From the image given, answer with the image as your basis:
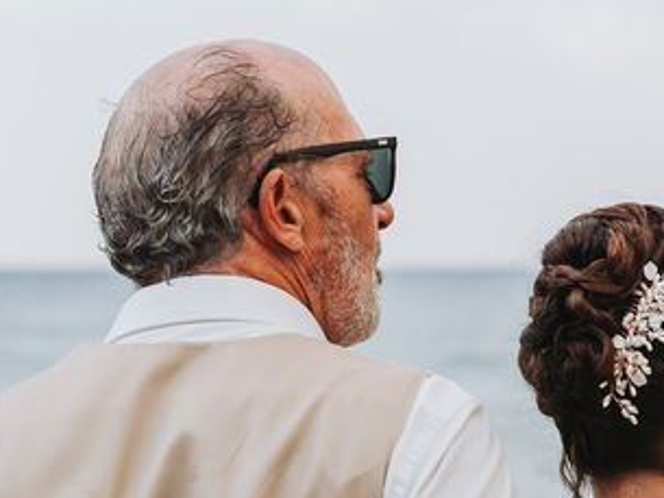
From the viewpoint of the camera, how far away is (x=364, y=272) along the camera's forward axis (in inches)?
86.3

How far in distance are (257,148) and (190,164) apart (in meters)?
0.07

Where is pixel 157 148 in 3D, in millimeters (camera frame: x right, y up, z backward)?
(-184, 106, -2117)

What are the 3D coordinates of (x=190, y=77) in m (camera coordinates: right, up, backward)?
(-0.15, 0.18, -2.13)

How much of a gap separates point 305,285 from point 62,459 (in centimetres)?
32

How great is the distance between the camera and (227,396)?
6.63 ft

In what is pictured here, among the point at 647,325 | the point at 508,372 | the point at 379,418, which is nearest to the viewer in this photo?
the point at 379,418

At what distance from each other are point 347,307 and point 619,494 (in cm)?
52

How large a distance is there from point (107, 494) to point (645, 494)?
2.56 ft

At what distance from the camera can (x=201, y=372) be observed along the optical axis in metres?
2.05

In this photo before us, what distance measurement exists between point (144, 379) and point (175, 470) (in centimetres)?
11

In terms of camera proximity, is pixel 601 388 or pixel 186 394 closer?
pixel 186 394

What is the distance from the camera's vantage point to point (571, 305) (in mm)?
2545

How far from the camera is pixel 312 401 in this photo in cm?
198

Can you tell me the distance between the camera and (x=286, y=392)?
6.58ft

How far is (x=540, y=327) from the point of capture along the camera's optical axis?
2.58 metres

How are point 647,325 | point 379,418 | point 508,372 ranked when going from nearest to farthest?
point 379,418
point 647,325
point 508,372

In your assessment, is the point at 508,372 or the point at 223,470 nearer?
the point at 223,470

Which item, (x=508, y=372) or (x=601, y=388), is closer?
(x=601, y=388)

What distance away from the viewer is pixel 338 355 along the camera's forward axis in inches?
80.4

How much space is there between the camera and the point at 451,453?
191cm

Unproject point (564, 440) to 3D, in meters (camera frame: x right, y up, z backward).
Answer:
(0.30, -0.25, -2.57)

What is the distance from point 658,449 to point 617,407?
72 mm
